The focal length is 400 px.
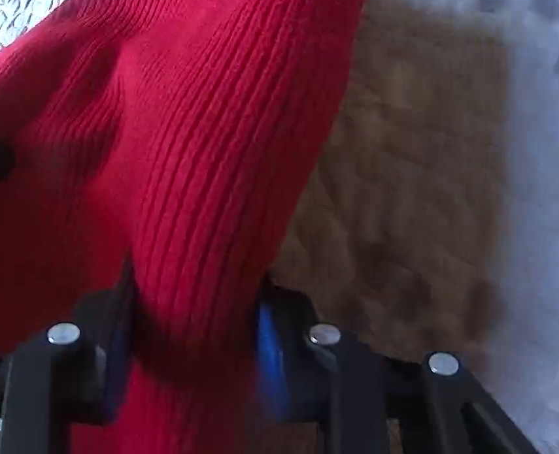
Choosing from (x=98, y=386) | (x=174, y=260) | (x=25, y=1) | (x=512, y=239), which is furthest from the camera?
(x=25, y=1)

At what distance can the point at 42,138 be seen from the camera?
16.4 centimetres

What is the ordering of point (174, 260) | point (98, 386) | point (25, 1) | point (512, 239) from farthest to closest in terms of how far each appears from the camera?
point (25, 1) > point (512, 239) > point (174, 260) > point (98, 386)

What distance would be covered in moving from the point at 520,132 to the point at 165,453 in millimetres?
201

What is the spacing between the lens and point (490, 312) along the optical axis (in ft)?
0.555

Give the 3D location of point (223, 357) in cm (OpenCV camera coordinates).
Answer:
(-1.4, 3.7, 10.8)

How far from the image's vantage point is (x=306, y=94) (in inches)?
4.15

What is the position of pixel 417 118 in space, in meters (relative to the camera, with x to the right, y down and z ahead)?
(0.069, -0.050, 0.184)

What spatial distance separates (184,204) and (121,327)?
3.5 cm

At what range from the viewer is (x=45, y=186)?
16.0 cm

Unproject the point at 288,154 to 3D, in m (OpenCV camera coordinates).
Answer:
(0.003, -0.019, 0.104)

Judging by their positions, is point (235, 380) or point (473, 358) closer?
point (235, 380)

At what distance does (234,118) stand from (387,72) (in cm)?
12.2

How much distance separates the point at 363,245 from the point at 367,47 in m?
0.100

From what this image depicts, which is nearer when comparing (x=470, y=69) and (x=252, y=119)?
(x=252, y=119)

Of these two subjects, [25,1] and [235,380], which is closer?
[235,380]

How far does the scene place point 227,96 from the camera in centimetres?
10.0

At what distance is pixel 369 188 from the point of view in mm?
188

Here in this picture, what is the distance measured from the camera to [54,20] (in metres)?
0.180

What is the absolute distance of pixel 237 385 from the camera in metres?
0.114

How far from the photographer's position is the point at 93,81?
17.3 cm

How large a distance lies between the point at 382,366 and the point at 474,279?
0.116 meters
